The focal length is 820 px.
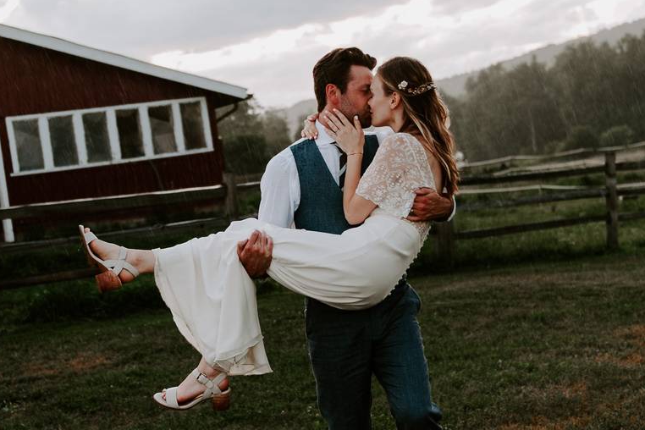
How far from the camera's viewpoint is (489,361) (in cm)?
662

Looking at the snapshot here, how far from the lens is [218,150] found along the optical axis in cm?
1899

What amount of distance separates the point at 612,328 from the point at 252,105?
55068 mm

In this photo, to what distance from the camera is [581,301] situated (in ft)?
28.8

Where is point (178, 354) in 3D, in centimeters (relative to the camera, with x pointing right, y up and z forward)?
(-135, -130, 766)

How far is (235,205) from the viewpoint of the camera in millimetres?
10607

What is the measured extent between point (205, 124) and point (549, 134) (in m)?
65.5

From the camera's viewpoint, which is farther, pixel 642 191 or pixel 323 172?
pixel 642 191

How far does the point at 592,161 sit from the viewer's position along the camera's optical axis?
32503 mm

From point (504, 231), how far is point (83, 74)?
33.9 ft

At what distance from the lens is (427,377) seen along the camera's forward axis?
3.14 metres

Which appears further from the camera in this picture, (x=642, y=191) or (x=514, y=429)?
(x=642, y=191)

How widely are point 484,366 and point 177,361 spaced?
273 centimetres

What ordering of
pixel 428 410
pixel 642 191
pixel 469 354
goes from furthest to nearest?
pixel 642 191, pixel 469 354, pixel 428 410

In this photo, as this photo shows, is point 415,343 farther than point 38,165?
No

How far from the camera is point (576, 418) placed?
5.11 m

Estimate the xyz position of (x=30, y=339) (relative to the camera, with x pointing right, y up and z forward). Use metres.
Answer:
(-3.14, -1.33, 8.77)

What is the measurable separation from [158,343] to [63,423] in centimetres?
224

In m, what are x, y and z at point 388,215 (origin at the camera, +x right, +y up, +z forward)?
(0.25, 0.00, 3.04)

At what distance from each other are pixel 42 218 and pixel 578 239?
1112 cm

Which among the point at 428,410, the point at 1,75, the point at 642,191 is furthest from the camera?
the point at 1,75

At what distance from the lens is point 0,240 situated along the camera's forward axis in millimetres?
17298

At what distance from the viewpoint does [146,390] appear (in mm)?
6506
